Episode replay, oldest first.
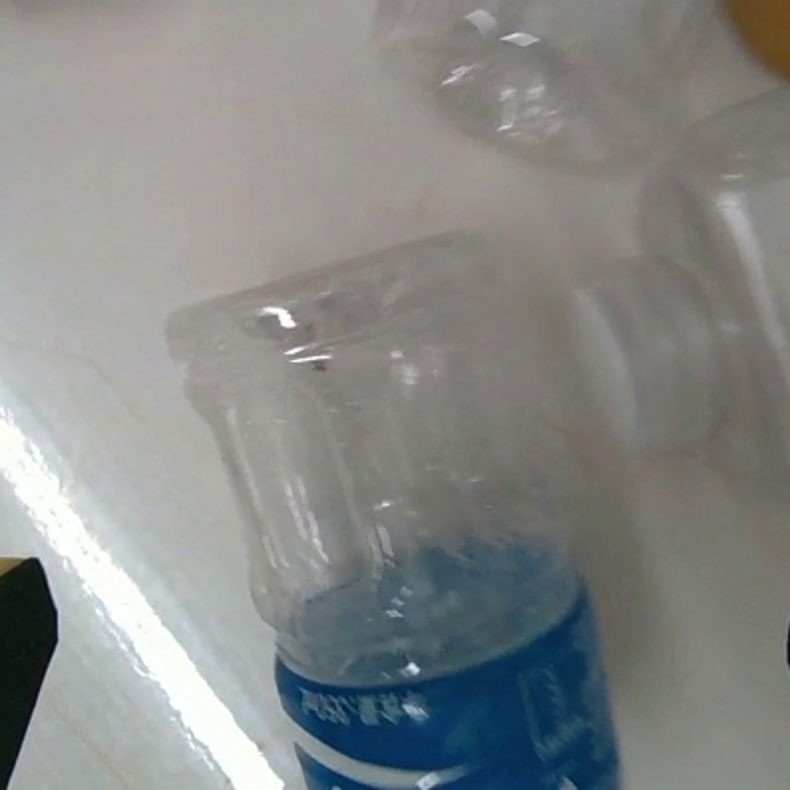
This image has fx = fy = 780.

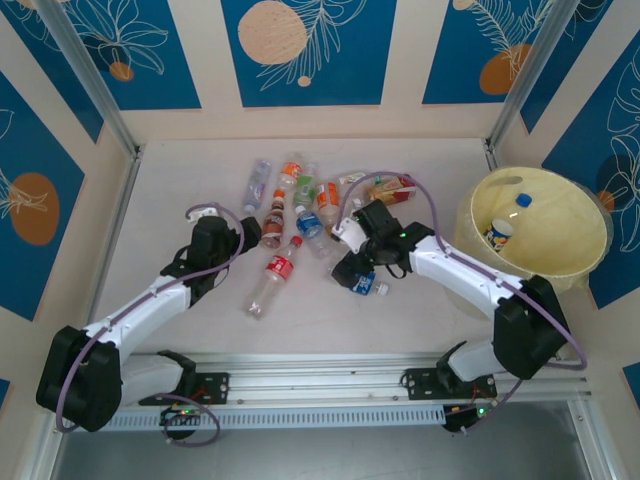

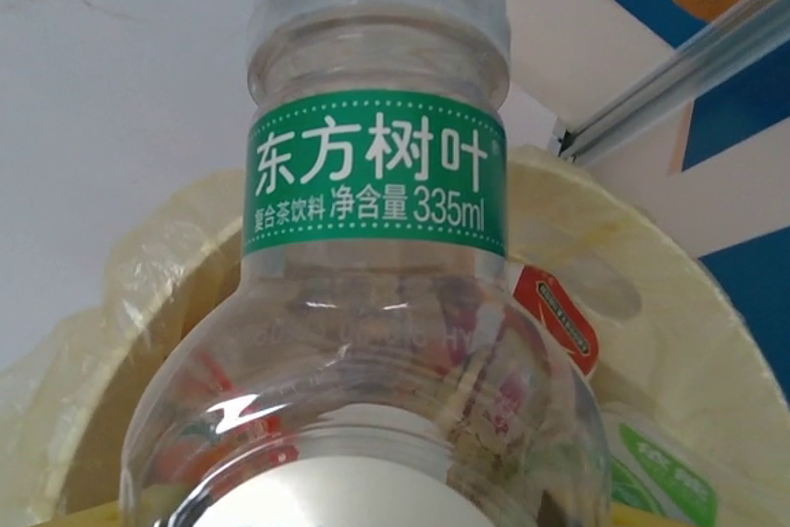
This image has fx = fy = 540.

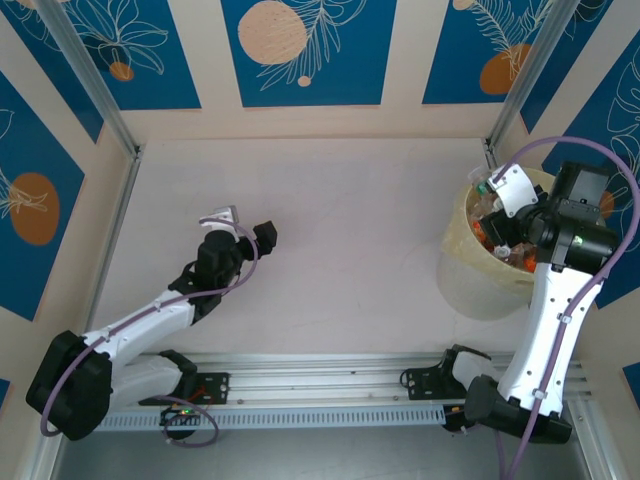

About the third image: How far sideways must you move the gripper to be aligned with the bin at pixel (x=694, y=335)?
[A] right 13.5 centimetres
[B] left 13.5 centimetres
[A]
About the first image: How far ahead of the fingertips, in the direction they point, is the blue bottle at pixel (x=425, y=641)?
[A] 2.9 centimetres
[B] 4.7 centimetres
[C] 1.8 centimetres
[A]
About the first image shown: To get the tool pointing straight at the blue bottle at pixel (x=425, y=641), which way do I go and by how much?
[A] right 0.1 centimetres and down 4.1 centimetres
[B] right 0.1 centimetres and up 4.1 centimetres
[A]
